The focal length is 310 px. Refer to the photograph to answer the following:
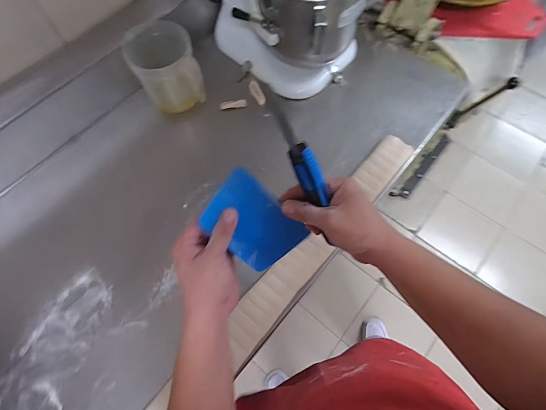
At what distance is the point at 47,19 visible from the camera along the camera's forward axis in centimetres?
60.6

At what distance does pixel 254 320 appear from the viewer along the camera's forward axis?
0.571m

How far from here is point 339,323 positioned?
4.429 ft

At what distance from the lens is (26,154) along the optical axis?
76.1 centimetres

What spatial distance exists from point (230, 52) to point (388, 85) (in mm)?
439

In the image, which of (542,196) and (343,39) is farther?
(542,196)

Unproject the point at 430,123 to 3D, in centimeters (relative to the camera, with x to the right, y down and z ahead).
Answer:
(37.7, -19.6, 74.7)

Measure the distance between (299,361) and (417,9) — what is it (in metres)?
1.296

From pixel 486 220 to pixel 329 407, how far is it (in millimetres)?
1488

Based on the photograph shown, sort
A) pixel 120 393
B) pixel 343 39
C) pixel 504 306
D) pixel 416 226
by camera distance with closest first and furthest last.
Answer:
pixel 504 306 → pixel 120 393 → pixel 343 39 → pixel 416 226

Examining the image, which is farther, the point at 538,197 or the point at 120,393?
the point at 538,197

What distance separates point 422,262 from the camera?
12.92 inches

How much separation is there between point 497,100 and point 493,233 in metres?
0.916

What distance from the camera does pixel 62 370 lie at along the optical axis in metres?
0.554

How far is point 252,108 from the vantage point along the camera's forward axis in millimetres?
790

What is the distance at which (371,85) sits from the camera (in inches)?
32.26

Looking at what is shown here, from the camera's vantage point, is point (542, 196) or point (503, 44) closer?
point (503, 44)

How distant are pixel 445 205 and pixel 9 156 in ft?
5.546

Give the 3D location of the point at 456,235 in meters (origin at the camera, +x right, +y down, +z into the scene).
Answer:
(0.881, 0.148, 1.491)

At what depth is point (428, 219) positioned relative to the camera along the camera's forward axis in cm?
152.7

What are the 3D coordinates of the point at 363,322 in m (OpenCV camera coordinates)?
(0.395, 0.511, 1.359)

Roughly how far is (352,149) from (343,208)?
406 mm

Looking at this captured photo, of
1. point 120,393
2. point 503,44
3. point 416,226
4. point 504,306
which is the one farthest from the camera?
point 416,226
